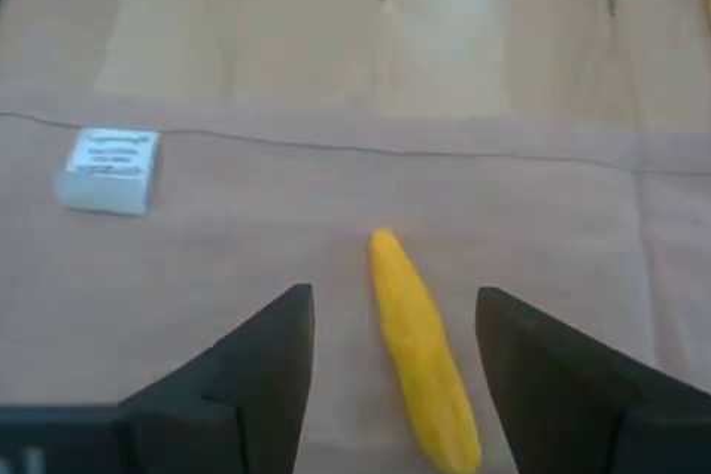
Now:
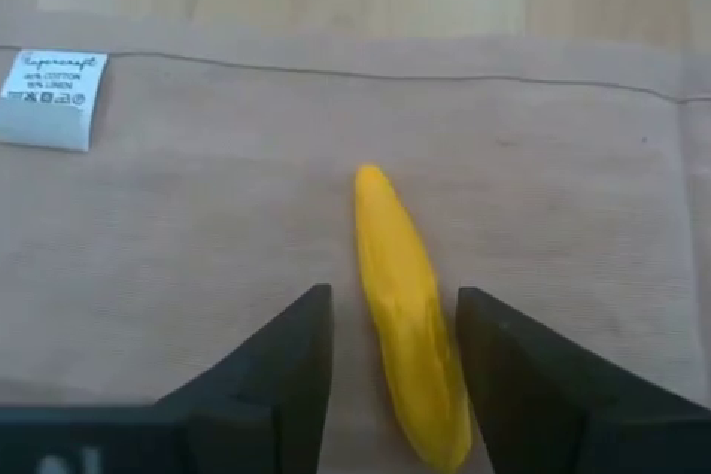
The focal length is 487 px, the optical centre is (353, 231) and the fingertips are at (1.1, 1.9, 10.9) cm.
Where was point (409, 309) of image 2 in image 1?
[422, 349]
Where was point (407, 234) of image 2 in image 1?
[418, 288]
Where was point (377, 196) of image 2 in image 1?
[389, 253]
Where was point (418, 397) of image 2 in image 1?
[434, 419]
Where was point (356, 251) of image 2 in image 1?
[374, 301]
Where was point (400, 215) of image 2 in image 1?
[409, 270]
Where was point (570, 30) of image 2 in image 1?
[544, 113]
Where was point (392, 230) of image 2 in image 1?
[405, 284]
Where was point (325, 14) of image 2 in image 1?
[342, 97]
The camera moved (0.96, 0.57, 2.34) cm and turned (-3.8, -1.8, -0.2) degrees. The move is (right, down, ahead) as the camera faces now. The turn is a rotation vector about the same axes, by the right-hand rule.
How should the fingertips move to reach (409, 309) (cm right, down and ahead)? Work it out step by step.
In image 1: (422, 349)
Lens distortion: small
With the camera's turn undone = (422, 349) rotated by (3.8, 1.8, 0.2) degrees = (436, 316)
Parallax in x = 436 − 409 = 27 px
Pixels from centre = 436 − 353 = 83 px
Depth = (focal length × move right − pixels from centre × move ahead) ÷ parallax = (487 × 0.96 − 83 × 2.34) ÷ 27 = (467.52 − 194.22) ÷ 27 = 273.3 ÷ 27 = 10.1 cm
Right of the camera = (x − centre x) × depth ÷ focal length = (409 − 353) × 10.1 ÷ 487 = 1.2 cm
Down from the camera = (y − centre y) × depth ÷ focal length = (309 − 231) × 10.1 ÷ 487 = 1.6 cm
Offset = (right, down, depth) − fingertips = (1.2, 1.6, 10.1) − (1.1, 1.9, 10.9) = (0.1, -0.3, -0.8) cm
Between the fingers? yes
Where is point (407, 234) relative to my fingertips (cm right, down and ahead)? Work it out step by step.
In image 1: (418, 288)
Lens distortion: small
With the camera's turn undone = (418, 288) rotated by (3.8, 1.8, 0.2) degrees = (433, 256)
Parallax in x = 433 − 407 = 26 px
Pixels from centre = 433 − 353 = 80 px
Depth = (focal length × move right − pixels from centre × move ahead) ÷ parallax = (487 × 0.96 − 80 × 2.34) ÷ 26 = (467.52 − 187.2) ÷ 26 = 280.32 ÷ 26 = 10.8 cm
Right of the camera = (x − centre x) × depth ÷ focal length = (407 − 353) × 10.8 ÷ 487 = 1.2 cm
Down from the camera = (y − centre y) × depth ÷ focal length = (234 − 231) × 10.8 ÷ 487 = 0.1 cm
Offset = (right, down, depth) − fingertips = (1.2, 0.1, 10.8) − (1.1, 1.9, 10.9) = (0.1, -1.8, -0.1) cm
Between the fingers? maybe
